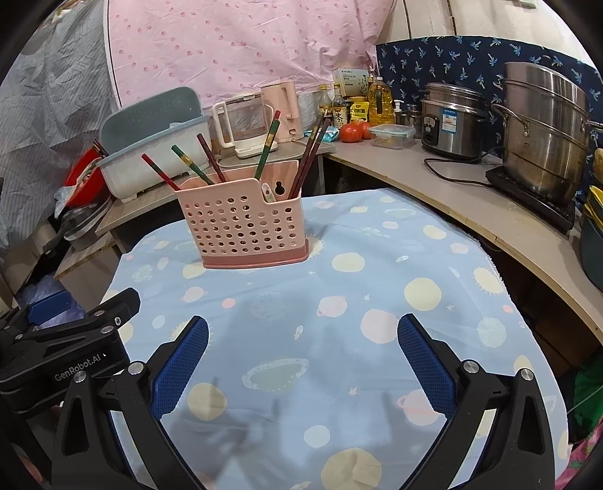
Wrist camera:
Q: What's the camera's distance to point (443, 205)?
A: Around 16 inches.
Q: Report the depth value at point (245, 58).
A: Its depth is about 27 inches.
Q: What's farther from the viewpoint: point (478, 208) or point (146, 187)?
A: Point (146, 187) sits farther back.
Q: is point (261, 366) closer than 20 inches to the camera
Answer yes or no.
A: yes
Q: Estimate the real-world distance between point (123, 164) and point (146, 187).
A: My estimate is 5 inches.
